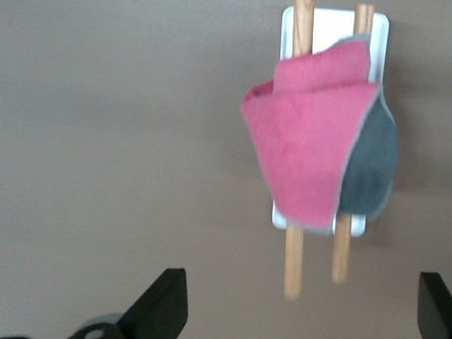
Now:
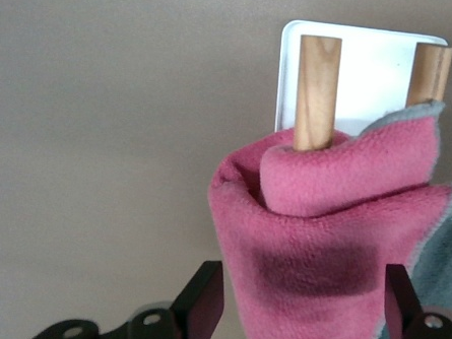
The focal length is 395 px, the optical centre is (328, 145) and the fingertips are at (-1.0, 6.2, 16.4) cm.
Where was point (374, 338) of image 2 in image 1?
[340, 175]
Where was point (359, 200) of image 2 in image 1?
[327, 84]
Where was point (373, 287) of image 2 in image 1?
[337, 137]
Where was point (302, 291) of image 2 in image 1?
[298, 135]
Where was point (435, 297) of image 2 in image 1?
[379, 162]
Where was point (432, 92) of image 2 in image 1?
[364, 29]
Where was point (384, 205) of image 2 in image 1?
[341, 88]
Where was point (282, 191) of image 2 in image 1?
[287, 79]
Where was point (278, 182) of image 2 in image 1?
[284, 73]
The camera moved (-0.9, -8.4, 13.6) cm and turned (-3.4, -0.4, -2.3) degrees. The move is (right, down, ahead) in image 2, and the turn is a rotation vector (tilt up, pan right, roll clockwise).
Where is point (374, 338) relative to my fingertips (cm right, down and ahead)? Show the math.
Same point in image 1: (340, 175)
Lens distortion: small
Corrected for the turn = (340, 175) rotated by (3.4, 0.4, 2.3) degrees = (342, 152)
Shift in y = 152 − 338 = -186 px
Pixels from centre = 152 − 145 = 7 px
Depth = (focal length × move down − pixels from centre × move ahead) / shift = (395 × (-8.4) − 7 × 13.6) / (-186) = (-3318 − 95.2) / (-186) = -3413.2 / (-186) = 18.4 cm
Right of the camera = (x − centre x) × depth / focal length = (374 − 328) × 18.4 / 395 = 2.1 cm
Down from the camera = (y − centre y) × depth / focal length = (338 − 145) × 18.4 / 395 = 9.0 cm
Offset = (right, down, depth) − fingertips = (2.1, 9.0, 18.4) − (-1.0, 6.2, 16.4) = (3.1, 2.8, 2.0) cm
If I closed now, would that point be between the fingertips? no
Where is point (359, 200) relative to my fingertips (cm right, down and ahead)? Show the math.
Same point in image 1: (327, 84)
Lens distortion: small
Corrected for the turn = (327, 84) rotated by (3.4, 0.4, 2.3) degrees = (333, 60)
Shift in y = 60 − 200 = -140 px
Pixels from centre = 60 − 145 = -85 px
Depth = (focal length × move down − pixels from centre × move ahead) / shift = (395 × (-8.4) − (-85) × 13.6) / (-140) = (-3318 − (-1156)) / (-140) = -2162 / (-140) = 15.4 cm
Right of the camera = (x − centre x) × depth / focal length = (359 − 328) × 15.4 / 395 = 1.2 cm
Down from the camera = (y − centre y) × depth / focal length = (200 − 145) × 15.4 / 395 = 2.1 cm
Offset = (right, down, depth) − fingertips = (1.2, 2.1, 15.4) − (-1.0, 6.2, 16.4) = (2.2, -4.1, -1.0) cm
If I closed now, would that point be between the fingertips? no
